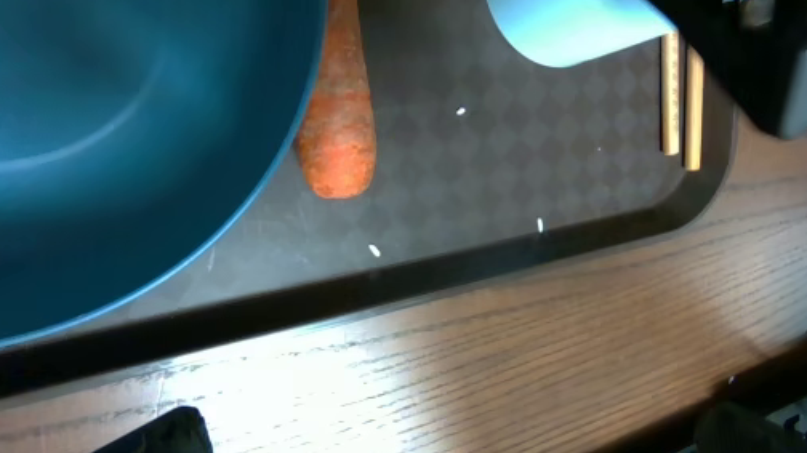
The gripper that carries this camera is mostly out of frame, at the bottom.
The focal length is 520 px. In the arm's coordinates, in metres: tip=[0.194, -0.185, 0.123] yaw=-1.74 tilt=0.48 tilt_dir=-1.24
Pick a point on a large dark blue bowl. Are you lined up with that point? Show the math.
Large dark blue bowl: pixel (124, 66)
Spot straight below the gripper: (313, 264)
Offset right in the image ≈ -0.058 m
Offset up in the image ≈ 0.073 m
Image right, in the arm's axes = (cos(yaw), sin(yaw)) = (cos(-1.74), sin(-1.74)) = (-0.168, -0.986)
Image up, in the arm's axes = (-sin(yaw), cos(yaw)) = (0.986, -0.168)
Move = offset right * image right + offset up * image up = -0.058 * (-0.168, -0.986) + 0.073 * (0.986, -0.168) = (0.082, 0.045) m
Target = tip + move = (0.194, -0.185) + (0.082, 0.045) = (0.276, -0.140) m
Distance to move = sqrt(0.082^2 + 0.045^2) = 0.094 m
Lined up (within 0.02 m)? 0.094 >= 0.02, so no
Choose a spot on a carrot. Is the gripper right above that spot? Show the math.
Carrot: pixel (338, 128)
Spot straight below the gripper: (313, 264)
Offset right in the image ≈ 0.006 m
Offset up in the image ≈ 0.054 m
Image right, in the arm's axes = (cos(yaw), sin(yaw)) = (cos(-1.74), sin(-1.74)) = (-0.168, -0.986)
Image up, in the arm's axes = (-sin(yaw), cos(yaw)) = (0.986, -0.168)
Move = offset right * image right + offset up * image up = 0.006 * (-0.168, -0.986) + 0.054 * (0.986, -0.168) = (0.052, -0.015) m
Target = tip + move = (0.194, -0.185) + (0.052, -0.015) = (0.246, -0.200) m
Distance to move = sqrt(0.052^2 + (-0.015)^2) = 0.054 m
Lined up (within 0.02 m)? 0.054 >= 0.02, so no
